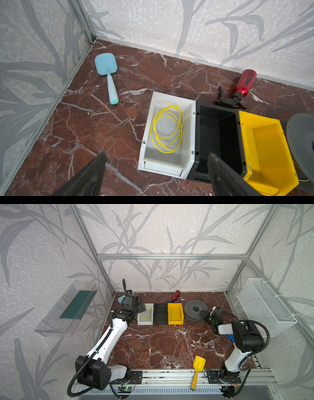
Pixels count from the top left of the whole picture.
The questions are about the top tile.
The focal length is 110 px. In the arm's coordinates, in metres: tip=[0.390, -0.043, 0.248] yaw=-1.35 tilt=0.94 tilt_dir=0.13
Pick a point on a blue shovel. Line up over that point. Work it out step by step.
Blue shovel: at (106, 68)
Spot straight below the gripper: (145, 159)
Error right in the picture ≈ -0.149 m
Error up in the picture ≈ 0.272 m
Picture right, in the arm's axes = (cos(yaw), sin(yaw)) = (cos(-1.35), sin(-1.35)) = (0.219, -0.976)
Picture up, in the arm's axes = (-sin(yaw), cos(yaw)) = (0.976, 0.219)
Move = error right · picture right + error up · picture up = -0.149 · (0.219, -0.976) + 0.272 · (0.976, 0.219) = (0.233, 0.205) m
Goal = tip + move = (0.390, -0.043) + (0.233, 0.205) = (0.623, 0.162) m
Length of the move = √(0.233² + 0.205²) = 0.310 m
Lined up to begin with (within 0.02 m)? 0.310 ≥ 0.02, so no
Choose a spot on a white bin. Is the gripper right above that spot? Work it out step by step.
White bin: at (171, 98)
Spot straight below the gripper: (145, 159)
Error right in the picture ≈ 0.065 m
Error up in the picture ≈ 0.137 m
Picture right, in the arm's axes = (cos(yaw), sin(yaw)) = (cos(-1.35), sin(-1.35)) = (0.219, -0.976)
Picture up, in the arm's axes = (-sin(yaw), cos(yaw)) = (0.976, 0.219)
Move = error right · picture right + error up · picture up = 0.065 · (0.219, -0.976) + 0.137 · (0.976, 0.219) = (0.148, -0.033) m
Goal = tip + move = (0.390, -0.043) + (0.148, -0.033) = (0.538, -0.076) m
Length of the move = √(0.148² + (-0.033)²) = 0.152 m
Lined up (within 0.02 m)? 0.152 ≥ 0.02, so no
